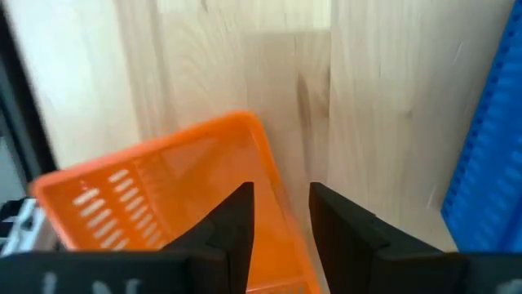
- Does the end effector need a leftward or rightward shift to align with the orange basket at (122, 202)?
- Left, as far as I can tell.
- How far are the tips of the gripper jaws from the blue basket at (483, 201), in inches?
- 3.8in from the fingertips.
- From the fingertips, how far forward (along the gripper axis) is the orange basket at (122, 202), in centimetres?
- About 3.6cm, forward only.
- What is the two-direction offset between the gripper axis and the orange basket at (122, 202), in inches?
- Shift 3.6in to the left and 1.1in down.
